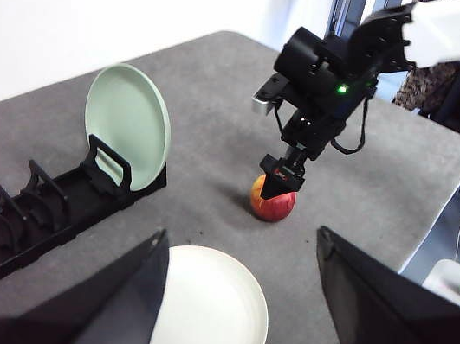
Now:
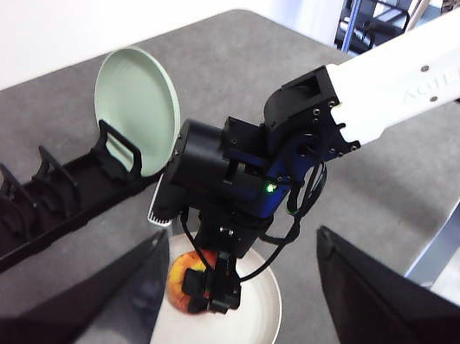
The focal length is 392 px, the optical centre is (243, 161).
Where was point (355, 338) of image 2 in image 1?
on the gripper
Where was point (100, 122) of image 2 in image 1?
[90, 136]
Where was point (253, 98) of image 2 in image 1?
[240, 116]
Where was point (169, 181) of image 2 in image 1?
moved
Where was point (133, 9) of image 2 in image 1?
[124, 28]
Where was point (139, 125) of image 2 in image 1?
[128, 141]
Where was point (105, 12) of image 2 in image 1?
[96, 30]
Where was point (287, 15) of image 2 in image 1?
[273, 37]
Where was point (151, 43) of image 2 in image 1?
[141, 62]
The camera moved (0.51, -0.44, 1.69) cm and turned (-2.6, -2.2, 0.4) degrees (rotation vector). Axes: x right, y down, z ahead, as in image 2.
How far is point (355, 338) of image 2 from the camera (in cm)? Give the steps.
Match in image 1: it moves with the camera, so can't triangulate
Depth by eye ≈ 10.1 cm
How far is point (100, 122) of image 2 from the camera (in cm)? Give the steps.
Match in image 1: (90, 136)
Lens distortion: small
Corrected for the turn = (90, 136) rotated by (2.6, 2.2, -0.4) degrees = (106, 120)
Parallax in x = 106 − 100 = 6 px, too small to triangulate
Depth by eye ≈ 62.8 cm
